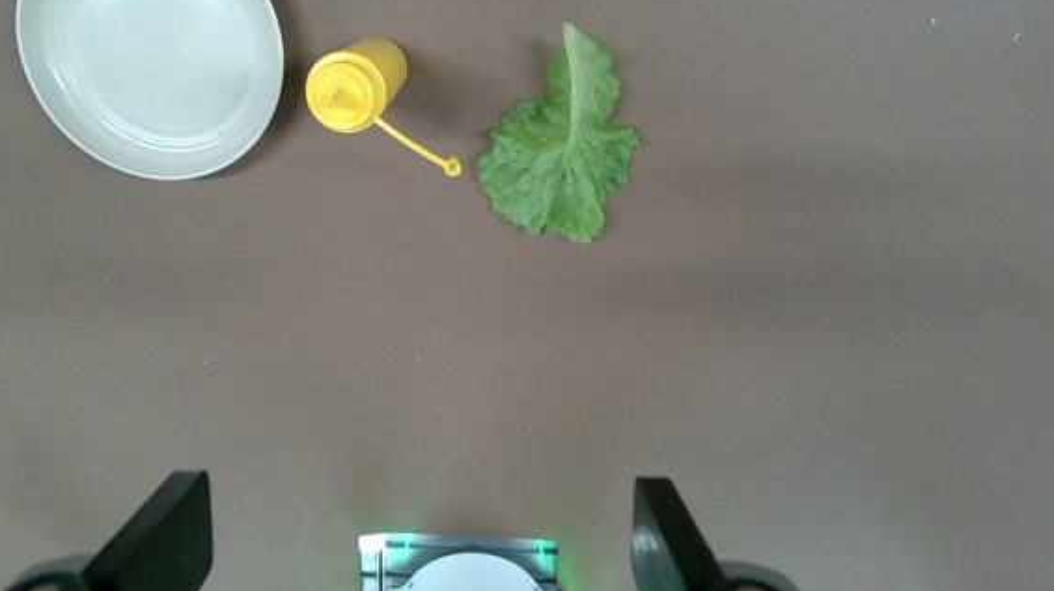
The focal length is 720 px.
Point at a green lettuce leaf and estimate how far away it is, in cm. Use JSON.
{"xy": [556, 163], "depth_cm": 55.7}
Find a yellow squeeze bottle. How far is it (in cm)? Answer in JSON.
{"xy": [357, 79], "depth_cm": 41.0}
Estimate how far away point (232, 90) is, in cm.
55.7
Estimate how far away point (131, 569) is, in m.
0.116
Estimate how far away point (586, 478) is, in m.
0.679
